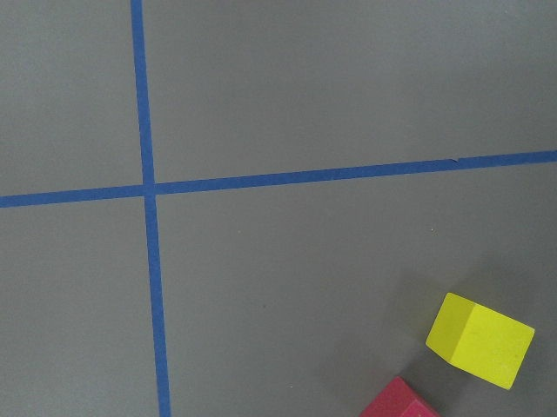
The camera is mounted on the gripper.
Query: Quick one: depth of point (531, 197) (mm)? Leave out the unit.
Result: 353
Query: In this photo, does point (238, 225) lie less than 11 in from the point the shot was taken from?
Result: No
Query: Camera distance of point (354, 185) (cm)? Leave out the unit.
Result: 35.4
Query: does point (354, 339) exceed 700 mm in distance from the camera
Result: No
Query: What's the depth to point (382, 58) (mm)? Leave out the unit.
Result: 358
